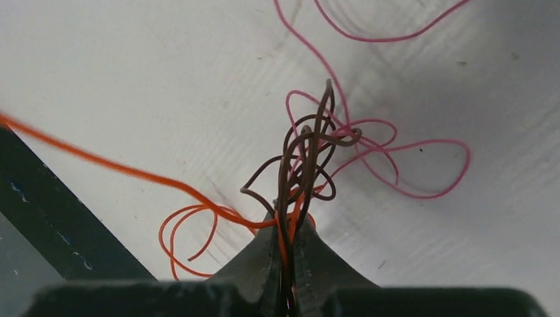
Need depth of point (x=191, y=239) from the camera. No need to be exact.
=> It's 24 centimeters away.
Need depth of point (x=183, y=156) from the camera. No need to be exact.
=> It's 21 centimeters away.
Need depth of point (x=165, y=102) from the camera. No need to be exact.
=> It's 20 centimeters away.
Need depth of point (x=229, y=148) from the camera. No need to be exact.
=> It's 20 centimeters away.
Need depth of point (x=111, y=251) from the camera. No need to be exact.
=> It's 30 centimeters away.
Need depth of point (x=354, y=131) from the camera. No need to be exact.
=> It's 16 centimeters away.
